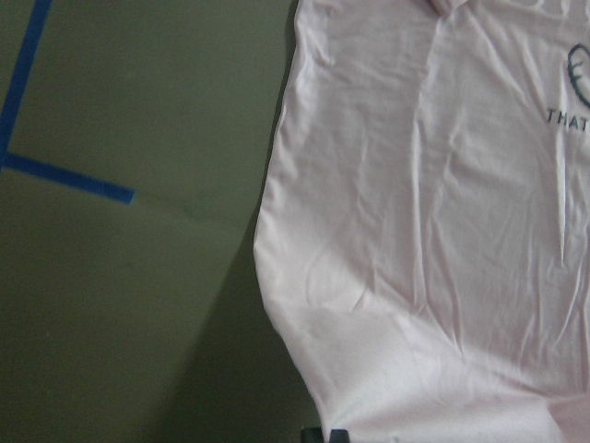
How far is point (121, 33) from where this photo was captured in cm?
29.0

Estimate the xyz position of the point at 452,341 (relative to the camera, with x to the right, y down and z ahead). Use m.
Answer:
(0.117, 0.087, 0.319)

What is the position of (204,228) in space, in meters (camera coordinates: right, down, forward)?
(-0.064, 0.003, 0.300)

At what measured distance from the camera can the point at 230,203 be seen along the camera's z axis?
0.301 m

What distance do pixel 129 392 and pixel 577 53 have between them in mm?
413

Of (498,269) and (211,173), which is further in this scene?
(498,269)

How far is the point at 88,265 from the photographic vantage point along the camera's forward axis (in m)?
0.294

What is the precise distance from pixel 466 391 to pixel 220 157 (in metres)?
0.235

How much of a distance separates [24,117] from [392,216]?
262mm

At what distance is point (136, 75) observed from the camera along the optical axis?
292 millimetres

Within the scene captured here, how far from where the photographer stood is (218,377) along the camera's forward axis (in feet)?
1.000

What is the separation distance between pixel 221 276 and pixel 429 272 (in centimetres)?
14.9

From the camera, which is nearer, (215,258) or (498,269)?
(215,258)

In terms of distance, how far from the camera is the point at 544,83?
0.321m

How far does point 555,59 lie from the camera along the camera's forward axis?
32.1 cm

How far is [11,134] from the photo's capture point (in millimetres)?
286

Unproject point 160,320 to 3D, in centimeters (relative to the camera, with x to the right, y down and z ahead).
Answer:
(-9.4, 6.7, 30.0)

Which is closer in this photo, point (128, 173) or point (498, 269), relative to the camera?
point (128, 173)

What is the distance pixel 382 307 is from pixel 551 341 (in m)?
0.140

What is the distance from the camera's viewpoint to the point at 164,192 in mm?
297

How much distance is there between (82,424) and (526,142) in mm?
378
